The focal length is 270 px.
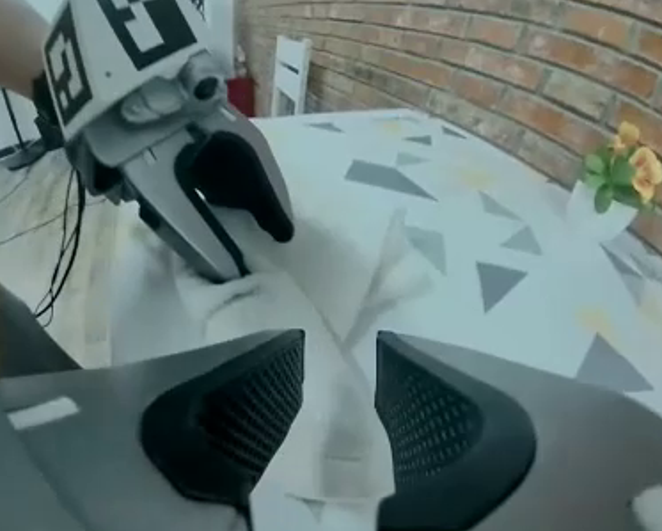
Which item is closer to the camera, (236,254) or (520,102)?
(236,254)

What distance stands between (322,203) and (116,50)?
21.6cm

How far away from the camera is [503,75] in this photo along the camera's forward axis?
1.143 ft

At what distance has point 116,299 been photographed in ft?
0.577

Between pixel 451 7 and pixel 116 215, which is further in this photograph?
pixel 451 7

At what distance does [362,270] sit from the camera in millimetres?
216

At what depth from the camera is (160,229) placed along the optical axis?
142 millimetres

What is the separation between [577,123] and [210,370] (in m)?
0.531

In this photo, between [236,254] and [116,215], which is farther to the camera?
[116,215]

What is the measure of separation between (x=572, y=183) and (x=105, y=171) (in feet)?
1.913

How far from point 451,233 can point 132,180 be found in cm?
26.7

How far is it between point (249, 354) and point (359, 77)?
0.849 metres

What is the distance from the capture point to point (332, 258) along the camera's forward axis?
0.729 ft

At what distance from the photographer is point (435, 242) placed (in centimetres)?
24.5

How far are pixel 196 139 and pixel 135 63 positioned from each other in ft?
0.206

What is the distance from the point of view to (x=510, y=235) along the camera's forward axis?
260 mm

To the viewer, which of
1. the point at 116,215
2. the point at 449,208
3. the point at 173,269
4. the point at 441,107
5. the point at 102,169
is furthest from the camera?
the point at 441,107

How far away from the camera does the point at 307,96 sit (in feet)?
3.259

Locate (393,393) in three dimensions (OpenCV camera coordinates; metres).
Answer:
(0.023, 0.049, 0.099)

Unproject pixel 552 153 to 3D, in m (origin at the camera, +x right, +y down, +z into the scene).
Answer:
(0.381, -0.171, 0.342)

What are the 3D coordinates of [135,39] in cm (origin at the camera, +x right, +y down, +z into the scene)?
(-9.8, -10.1, 8.2)

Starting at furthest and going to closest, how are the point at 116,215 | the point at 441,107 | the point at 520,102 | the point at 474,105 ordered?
the point at 441,107
the point at 474,105
the point at 520,102
the point at 116,215

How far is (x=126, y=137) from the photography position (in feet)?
0.366
